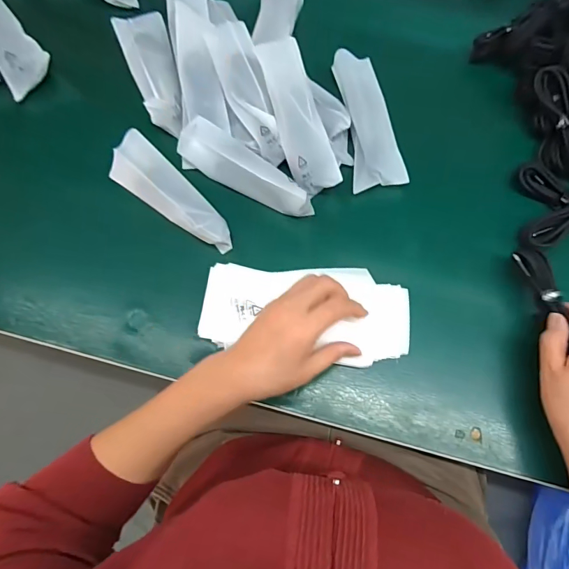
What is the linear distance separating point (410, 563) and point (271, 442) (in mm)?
203

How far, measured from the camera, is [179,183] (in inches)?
17.59

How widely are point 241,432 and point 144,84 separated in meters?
0.407

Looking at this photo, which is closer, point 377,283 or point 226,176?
point 377,283

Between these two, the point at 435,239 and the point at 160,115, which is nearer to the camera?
the point at 435,239

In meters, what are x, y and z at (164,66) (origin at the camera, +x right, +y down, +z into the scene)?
(-0.127, -0.235, 0.486)

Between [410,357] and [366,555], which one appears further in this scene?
[410,357]

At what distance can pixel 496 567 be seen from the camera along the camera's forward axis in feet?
0.666

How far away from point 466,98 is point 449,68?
49 millimetres

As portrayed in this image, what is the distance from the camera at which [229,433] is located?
445 millimetres

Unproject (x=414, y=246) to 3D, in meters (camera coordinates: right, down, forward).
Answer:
(0.145, -0.039, 0.427)

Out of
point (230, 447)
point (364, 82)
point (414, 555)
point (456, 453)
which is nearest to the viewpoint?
point (414, 555)

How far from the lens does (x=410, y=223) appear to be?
0.438 m

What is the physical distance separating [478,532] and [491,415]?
159 millimetres

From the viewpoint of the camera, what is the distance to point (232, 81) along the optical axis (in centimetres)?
45.6

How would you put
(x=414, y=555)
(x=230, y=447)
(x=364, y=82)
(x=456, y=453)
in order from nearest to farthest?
(x=414, y=555) < (x=456, y=453) < (x=230, y=447) < (x=364, y=82)

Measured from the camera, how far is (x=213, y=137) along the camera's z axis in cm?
45.4

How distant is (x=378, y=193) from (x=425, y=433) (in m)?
0.265

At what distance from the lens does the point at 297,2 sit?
0.499 metres

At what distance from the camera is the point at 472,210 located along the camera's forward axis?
0.422 m

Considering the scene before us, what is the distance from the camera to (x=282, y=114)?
433 mm

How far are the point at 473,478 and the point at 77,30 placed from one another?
0.803 m

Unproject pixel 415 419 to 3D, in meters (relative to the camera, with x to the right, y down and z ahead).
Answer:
(0.131, 0.136, 0.367)
